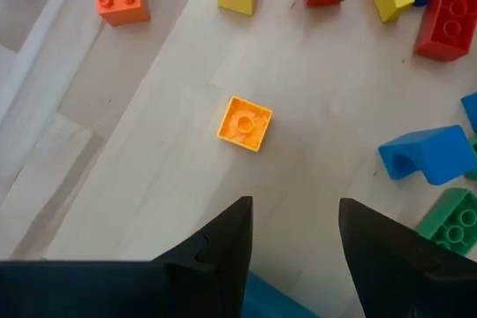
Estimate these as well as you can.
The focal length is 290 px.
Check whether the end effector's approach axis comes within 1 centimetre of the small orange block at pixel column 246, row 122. no
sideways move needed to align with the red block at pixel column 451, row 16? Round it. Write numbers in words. thirteen centimetres right
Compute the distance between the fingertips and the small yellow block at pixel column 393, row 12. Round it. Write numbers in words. nineteen centimetres
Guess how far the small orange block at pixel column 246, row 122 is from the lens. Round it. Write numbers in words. twenty-one centimetres
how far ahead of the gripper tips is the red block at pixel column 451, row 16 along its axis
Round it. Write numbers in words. fourteen centimetres
